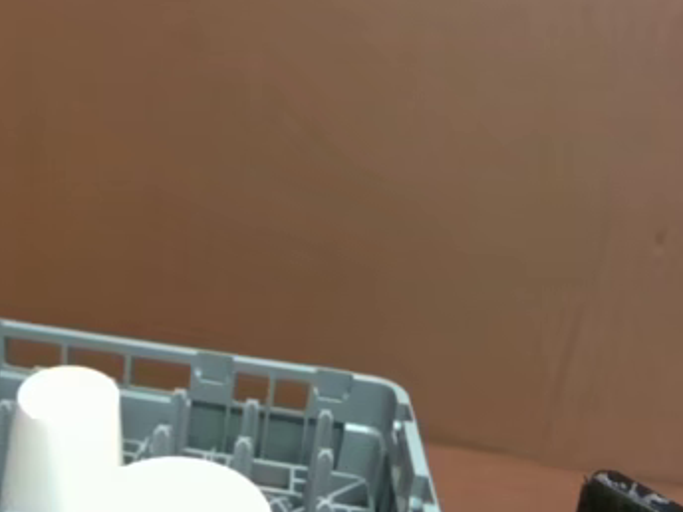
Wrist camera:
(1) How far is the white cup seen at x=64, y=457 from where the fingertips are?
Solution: Approximately 29.3 centimeters
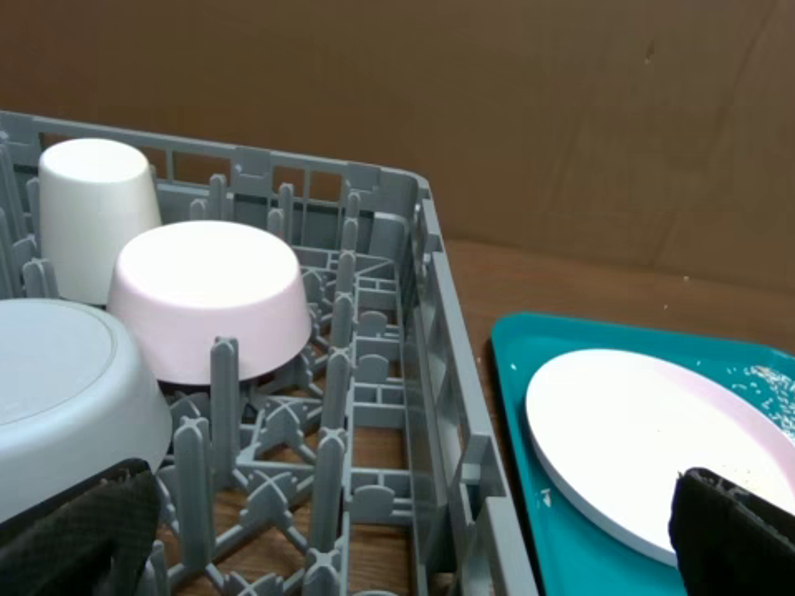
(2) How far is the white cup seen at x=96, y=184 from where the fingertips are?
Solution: Approximately 29.0 centimeters
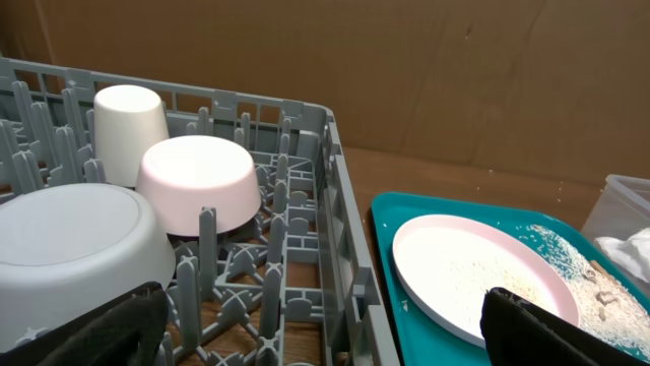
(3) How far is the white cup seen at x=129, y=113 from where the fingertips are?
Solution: Approximately 28.9 centimeters
